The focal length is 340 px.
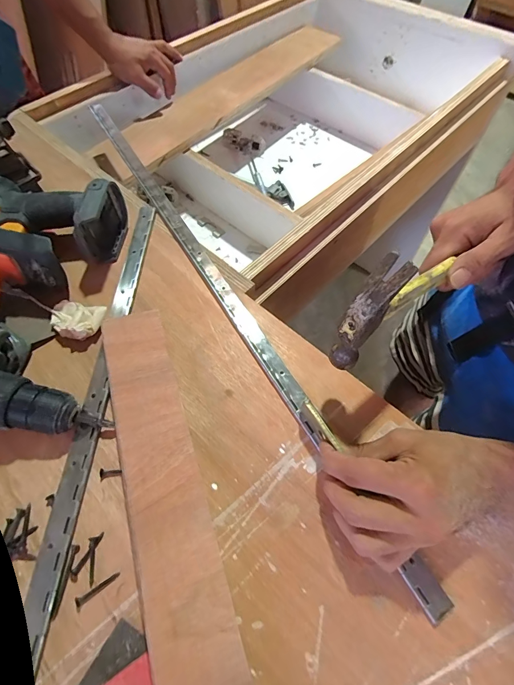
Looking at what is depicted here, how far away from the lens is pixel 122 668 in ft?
0.784

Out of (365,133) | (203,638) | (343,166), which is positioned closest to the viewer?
(203,638)

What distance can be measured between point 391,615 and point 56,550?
0.269 m

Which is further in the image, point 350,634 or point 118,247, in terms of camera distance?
point 118,247

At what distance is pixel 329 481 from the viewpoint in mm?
282

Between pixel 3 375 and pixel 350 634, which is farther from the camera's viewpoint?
pixel 3 375

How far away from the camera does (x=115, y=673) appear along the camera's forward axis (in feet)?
0.778

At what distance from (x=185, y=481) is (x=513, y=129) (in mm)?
2143

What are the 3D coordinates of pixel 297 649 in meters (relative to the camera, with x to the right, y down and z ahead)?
(0.030, 0.227, 0.253)

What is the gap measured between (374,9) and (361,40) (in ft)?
0.226

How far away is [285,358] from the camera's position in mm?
368

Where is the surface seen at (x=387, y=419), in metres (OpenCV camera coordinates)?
(0.128, 0.075, 0.337)

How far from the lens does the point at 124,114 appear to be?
0.706m

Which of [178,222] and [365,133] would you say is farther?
[365,133]

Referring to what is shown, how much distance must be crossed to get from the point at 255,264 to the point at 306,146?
57.0 cm

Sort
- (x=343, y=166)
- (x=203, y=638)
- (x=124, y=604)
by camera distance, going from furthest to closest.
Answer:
1. (x=343, y=166)
2. (x=124, y=604)
3. (x=203, y=638)

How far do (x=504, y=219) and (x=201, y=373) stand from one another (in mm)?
319

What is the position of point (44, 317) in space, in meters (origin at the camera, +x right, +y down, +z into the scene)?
(-0.236, -0.028, 0.379)

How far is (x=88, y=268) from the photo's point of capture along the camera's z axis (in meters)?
0.427

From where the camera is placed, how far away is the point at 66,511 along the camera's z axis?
0.289 metres

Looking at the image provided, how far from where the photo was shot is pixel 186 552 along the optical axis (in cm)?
26.1

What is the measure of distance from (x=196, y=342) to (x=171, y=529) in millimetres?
183

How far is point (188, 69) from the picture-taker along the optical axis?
72.9 cm
